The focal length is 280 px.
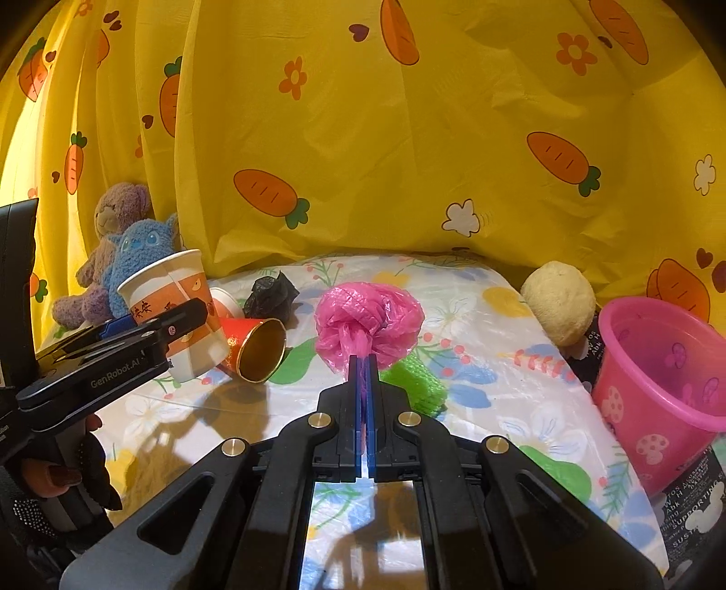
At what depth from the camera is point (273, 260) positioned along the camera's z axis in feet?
1.746

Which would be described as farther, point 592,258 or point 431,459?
point 592,258

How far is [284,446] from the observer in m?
0.068

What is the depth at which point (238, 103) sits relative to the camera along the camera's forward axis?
1.296ft

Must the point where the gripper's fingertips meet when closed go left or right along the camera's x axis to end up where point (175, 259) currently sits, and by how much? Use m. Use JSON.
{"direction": "left", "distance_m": 0.119}

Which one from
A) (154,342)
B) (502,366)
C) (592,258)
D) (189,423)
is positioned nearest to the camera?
(154,342)

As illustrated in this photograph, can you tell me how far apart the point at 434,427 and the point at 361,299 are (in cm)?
8.5

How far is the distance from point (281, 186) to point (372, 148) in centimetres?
20.9

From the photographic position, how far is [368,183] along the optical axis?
0.402m

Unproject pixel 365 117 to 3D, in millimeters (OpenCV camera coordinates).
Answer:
(6, -254, 338)

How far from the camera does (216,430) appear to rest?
220 mm

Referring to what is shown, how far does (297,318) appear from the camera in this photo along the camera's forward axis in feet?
1.289

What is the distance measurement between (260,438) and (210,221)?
387 millimetres

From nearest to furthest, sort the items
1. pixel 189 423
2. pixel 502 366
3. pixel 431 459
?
pixel 431 459, pixel 189 423, pixel 502 366

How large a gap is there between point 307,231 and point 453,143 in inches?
11.98

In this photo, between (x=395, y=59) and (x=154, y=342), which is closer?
(x=154, y=342)

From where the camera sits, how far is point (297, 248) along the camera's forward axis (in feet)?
1.774

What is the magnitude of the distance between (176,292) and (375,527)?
0.203 m

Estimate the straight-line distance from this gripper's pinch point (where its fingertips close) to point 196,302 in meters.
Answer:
0.114

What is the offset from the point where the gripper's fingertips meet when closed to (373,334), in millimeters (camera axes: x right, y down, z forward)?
(6, -18, 15)

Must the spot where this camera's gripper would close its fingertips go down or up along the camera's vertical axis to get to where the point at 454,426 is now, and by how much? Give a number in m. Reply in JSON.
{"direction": "down", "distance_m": 0.074}

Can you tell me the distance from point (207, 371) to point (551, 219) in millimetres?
575

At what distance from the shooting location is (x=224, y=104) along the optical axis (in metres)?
0.383

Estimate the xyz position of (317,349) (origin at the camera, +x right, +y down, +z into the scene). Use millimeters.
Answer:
(-25, 30, 158)

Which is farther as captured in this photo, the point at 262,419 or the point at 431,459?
the point at 262,419

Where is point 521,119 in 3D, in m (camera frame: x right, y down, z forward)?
(0.282, -0.312, 0.358)

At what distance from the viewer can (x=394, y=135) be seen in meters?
0.338
